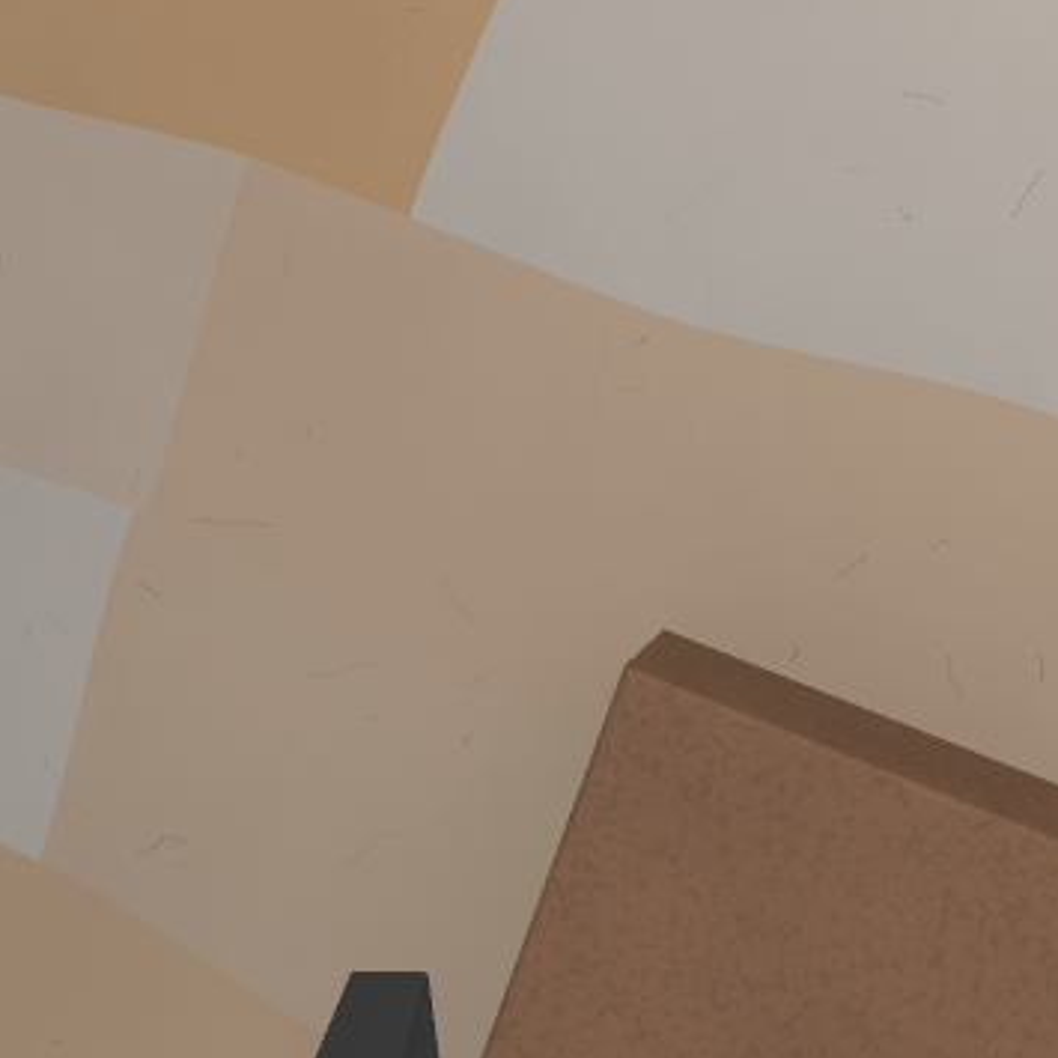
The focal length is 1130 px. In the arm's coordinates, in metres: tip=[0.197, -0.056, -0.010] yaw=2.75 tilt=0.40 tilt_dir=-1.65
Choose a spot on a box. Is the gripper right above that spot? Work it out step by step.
Box: at (821, 892)
Going straight down, the gripper lands at: (838, 870)
Gap right in the picture ≈ -0.002 m
Gap up in the picture ≈ -0.003 m
Picture right, in the arm's axes = (cos(yaw), sin(yaw)) = (cos(2.75), sin(2.75)) = (-0.924, 0.382)
Picture up, in the arm's axes = (-sin(yaw), cos(yaw)) = (-0.382, -0.924)
Move = gap right × picture right + gap up × picture up = -0.002 × (-0.924, 0.382) + (-0.003) × (-0.382, -0.924) = (0.003, 0.002) m
Goal = tip + move = (0.197, -0.056) + (0.003, 0.002) = (0.200, -0.054) m
Distance to move = √(0.003² + 0.002²) = 0.004 m
Lined up (within 0.02 m)? 0.004 < 0.02, so yes
